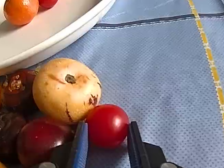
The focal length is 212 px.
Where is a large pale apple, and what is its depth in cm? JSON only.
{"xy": [66, 89], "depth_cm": 13.0}
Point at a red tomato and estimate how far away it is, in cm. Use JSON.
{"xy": [107, 125], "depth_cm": 11.4}
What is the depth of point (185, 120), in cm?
13.0
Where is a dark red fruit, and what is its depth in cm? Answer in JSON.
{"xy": [41, 141], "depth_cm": 11.0}
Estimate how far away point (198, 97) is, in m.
0.138
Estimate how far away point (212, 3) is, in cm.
20.4
